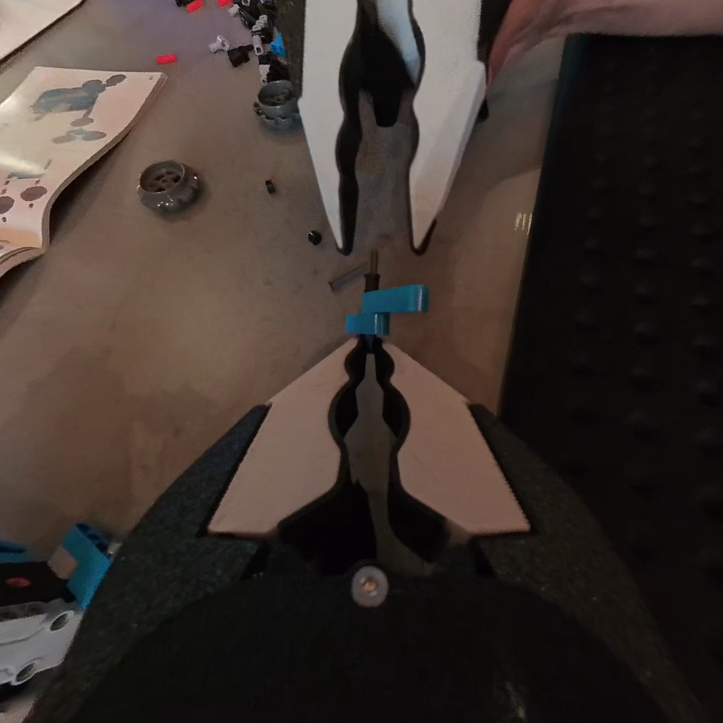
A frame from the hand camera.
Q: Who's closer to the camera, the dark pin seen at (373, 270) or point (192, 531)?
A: point (192, 531)
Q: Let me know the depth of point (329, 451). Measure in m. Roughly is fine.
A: approx. 0.08 metres
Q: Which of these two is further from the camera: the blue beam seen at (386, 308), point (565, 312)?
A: point (565, 312)
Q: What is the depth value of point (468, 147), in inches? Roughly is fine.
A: approx. 9 inches
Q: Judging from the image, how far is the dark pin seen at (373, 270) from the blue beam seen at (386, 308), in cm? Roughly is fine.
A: approx. 6 centimetres
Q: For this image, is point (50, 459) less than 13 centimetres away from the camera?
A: nope
